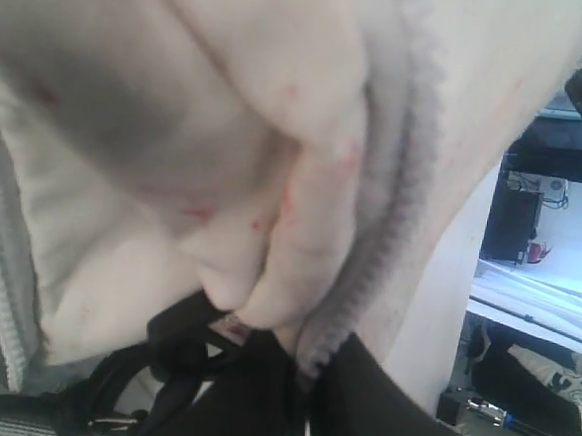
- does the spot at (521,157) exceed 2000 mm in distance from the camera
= Yep.
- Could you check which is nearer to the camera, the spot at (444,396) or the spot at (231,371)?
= spot at (231,371)
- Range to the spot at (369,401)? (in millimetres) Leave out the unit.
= 75
